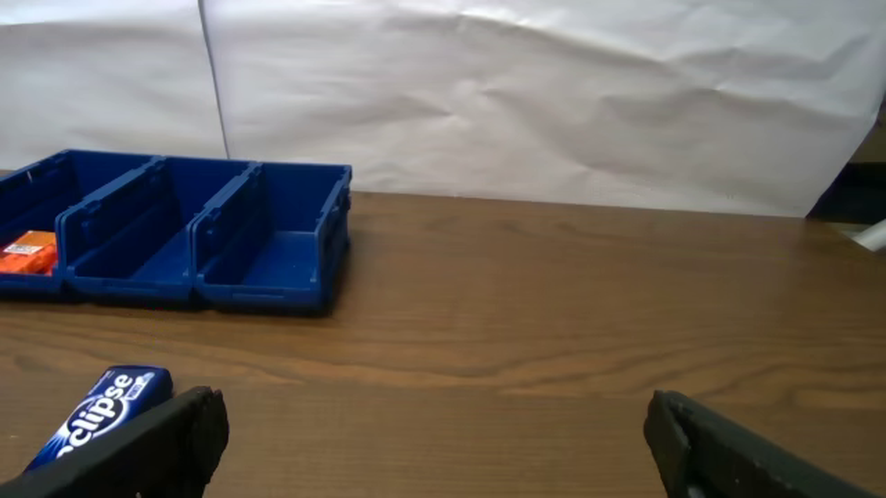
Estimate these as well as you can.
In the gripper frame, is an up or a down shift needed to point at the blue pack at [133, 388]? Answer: down
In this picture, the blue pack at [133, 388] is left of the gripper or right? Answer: left
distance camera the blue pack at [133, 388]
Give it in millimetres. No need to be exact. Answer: about 272 mm
